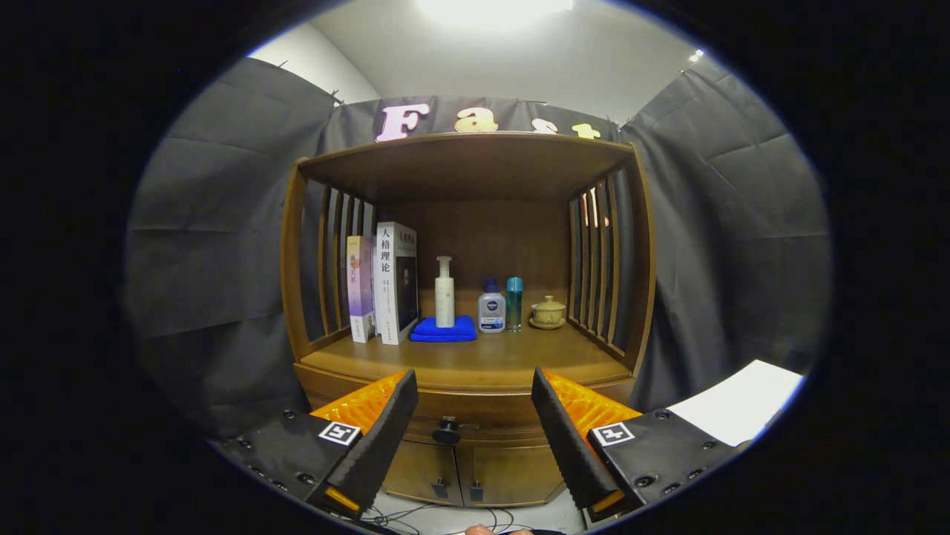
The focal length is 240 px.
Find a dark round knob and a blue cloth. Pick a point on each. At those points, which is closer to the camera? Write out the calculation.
Dark round knob: at (443, 435), depth ≈ 25.4 cm
Blue cloth: at (460, 333), depth ≈ 48.4 cm
Compare the depths: 25.4 < 48.4
Closer to the camera: dark round knob
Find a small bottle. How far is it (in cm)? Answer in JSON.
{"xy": [513, 287], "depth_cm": 53.4}
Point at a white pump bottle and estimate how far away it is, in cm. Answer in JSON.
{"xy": [443, 281], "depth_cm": 53.3}
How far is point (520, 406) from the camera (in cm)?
28.6
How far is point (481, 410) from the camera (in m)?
0.287
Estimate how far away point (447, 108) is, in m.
1.078
